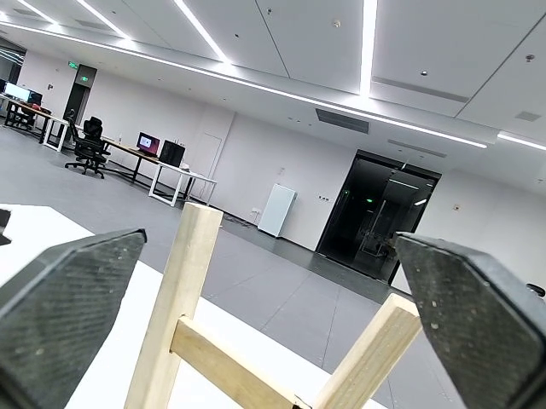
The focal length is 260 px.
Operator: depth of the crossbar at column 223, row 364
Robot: Approximately 0.192 m.
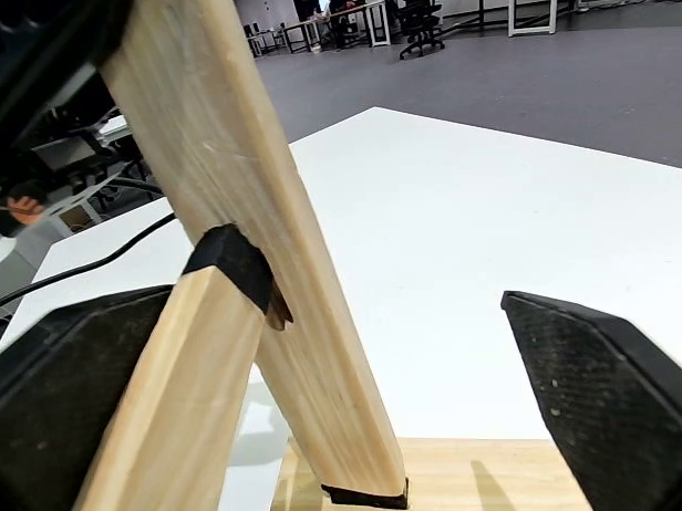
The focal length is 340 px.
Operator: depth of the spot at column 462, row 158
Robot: Approximately 0.464 m.
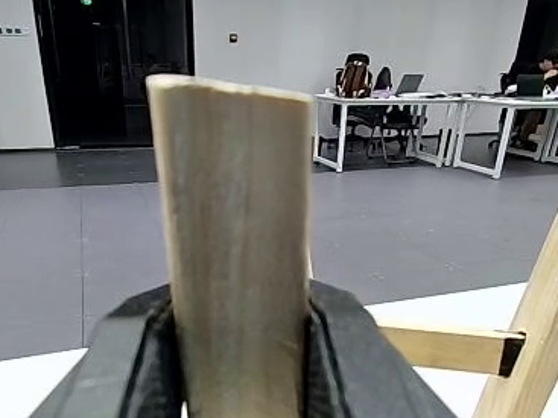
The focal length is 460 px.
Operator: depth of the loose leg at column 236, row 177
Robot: Approximately 0.073 m.
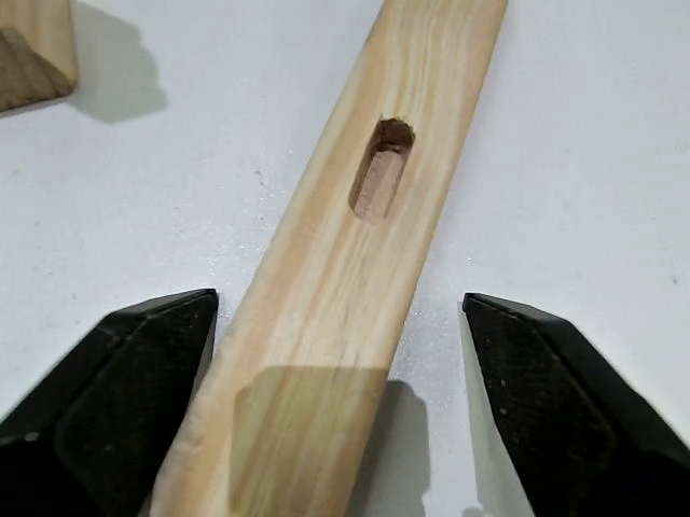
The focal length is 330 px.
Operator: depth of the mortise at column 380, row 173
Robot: Approximately 0.098 m.
